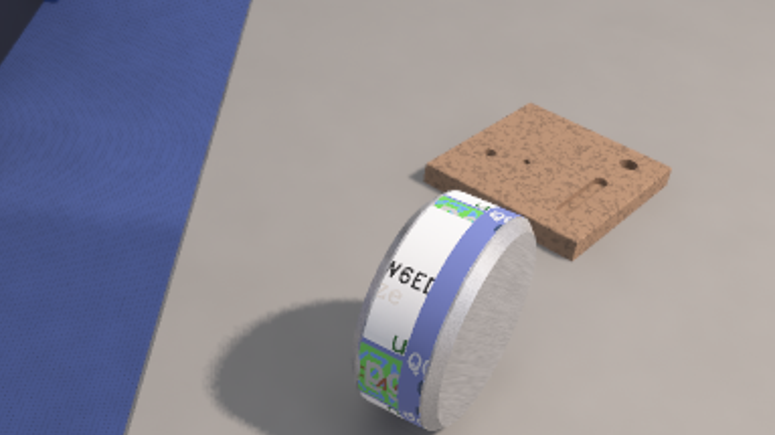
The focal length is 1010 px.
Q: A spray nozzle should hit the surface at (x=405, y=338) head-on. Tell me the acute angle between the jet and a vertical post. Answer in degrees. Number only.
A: 68
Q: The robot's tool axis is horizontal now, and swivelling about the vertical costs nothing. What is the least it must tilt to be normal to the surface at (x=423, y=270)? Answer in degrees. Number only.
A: 54
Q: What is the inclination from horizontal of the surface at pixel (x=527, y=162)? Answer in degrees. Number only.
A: 0
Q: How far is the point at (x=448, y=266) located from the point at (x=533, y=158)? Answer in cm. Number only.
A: 20.5
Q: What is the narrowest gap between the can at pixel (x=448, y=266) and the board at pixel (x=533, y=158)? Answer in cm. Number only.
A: 7.7
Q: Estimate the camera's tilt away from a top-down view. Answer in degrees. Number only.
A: 55
